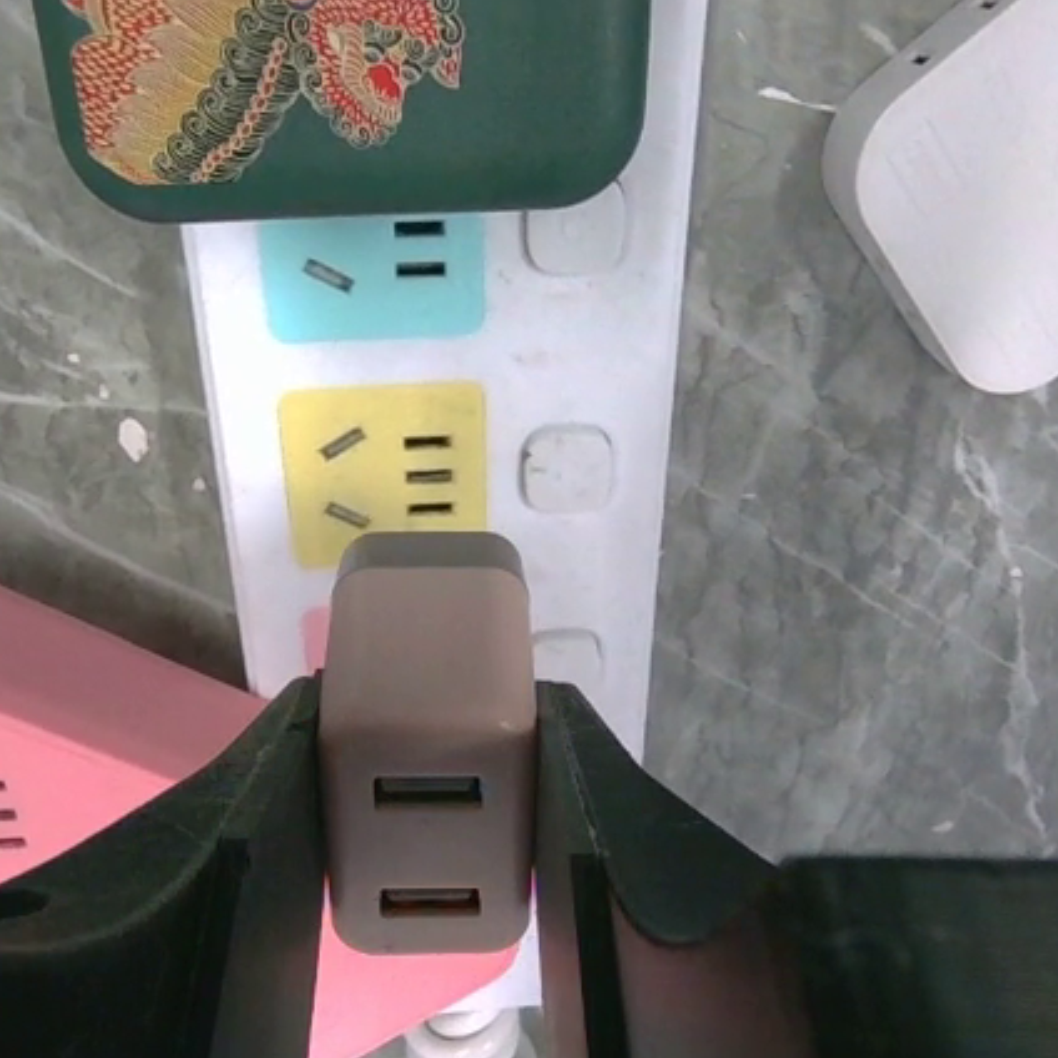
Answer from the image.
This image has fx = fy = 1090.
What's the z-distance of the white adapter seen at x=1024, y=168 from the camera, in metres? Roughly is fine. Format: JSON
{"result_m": 0.18}
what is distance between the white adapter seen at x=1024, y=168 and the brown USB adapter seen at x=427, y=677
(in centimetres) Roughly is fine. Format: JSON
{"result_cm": 14}
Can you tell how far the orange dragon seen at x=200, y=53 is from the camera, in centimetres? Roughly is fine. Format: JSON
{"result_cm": 10}
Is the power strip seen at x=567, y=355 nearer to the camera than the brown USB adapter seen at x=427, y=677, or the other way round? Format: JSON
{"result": "brown USB adapter"}
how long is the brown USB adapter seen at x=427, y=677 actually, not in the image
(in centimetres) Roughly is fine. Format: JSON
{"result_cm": 6}
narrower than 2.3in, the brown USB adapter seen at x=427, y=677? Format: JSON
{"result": true}
